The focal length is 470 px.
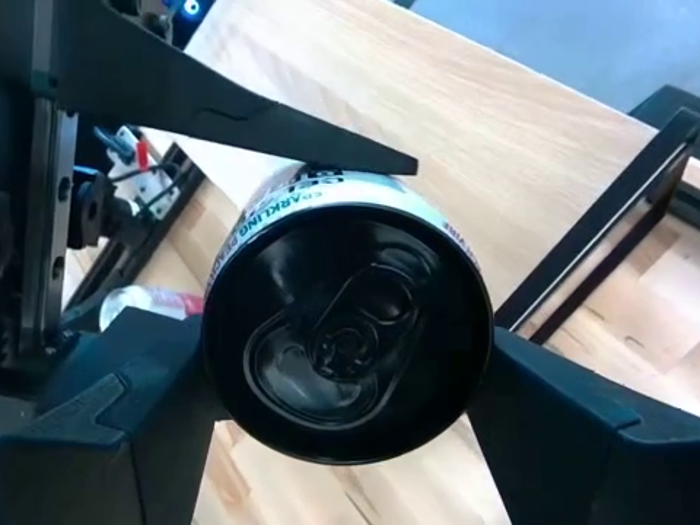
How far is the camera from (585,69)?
127.1 cm

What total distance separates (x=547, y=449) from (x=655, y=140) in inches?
8.28

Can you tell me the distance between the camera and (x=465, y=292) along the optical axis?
0.309 feet

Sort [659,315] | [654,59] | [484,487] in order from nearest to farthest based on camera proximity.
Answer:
[659,315] → [484,487] → [654,59]

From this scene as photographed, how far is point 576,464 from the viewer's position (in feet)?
0.230

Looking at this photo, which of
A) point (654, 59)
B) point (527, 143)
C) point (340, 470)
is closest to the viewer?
point (527, 143)

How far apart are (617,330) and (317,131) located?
356mm

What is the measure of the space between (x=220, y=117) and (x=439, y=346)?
0.067 m

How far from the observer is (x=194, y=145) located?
440 mm

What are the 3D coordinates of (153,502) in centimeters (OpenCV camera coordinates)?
(-2.8, 3.4, 6.5)

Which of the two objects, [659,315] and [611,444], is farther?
[659,315]

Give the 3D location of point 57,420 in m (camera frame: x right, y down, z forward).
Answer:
(-0.038, 0.021, 0.058)

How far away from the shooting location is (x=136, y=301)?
1.544ft

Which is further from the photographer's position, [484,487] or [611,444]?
[484,487]

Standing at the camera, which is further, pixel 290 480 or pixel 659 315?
pixel 290 480

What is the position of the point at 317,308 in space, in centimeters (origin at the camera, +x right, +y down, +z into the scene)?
(-0.7, 0.9, 9.3)

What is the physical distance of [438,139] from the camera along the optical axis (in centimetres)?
32.1

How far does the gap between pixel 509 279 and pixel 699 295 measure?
0.179 metres

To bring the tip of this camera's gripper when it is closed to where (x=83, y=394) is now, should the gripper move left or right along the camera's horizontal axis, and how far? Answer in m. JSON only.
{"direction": "left", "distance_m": 0.039}

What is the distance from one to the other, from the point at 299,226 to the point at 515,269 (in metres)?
0.221

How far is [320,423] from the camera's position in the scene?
0.097 metres

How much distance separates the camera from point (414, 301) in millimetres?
94

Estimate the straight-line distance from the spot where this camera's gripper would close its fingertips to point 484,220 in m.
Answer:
0.208

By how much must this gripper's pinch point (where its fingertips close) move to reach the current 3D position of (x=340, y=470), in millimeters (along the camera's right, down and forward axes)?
(-10, 183, 352)

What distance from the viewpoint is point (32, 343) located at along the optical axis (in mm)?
116

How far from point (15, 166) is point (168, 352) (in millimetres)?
64

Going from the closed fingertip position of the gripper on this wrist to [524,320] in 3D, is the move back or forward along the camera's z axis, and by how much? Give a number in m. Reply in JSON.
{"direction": "forward", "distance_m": 0.137}
